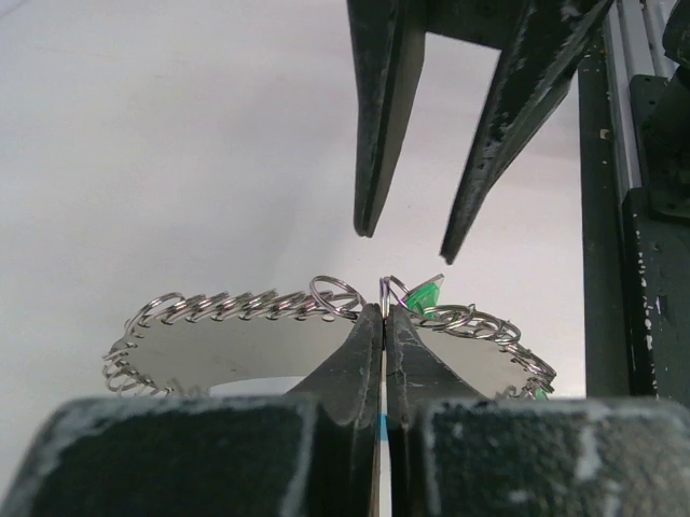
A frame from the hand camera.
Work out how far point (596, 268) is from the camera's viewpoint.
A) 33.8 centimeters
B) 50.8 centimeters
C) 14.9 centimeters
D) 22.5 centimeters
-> A)
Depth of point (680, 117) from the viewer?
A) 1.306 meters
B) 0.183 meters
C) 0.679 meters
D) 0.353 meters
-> D)
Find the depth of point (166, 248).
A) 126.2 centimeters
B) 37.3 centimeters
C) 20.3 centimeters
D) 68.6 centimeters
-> B)
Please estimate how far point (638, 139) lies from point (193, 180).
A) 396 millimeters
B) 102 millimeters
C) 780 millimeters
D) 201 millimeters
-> A)
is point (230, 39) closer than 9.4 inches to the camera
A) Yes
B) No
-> B)
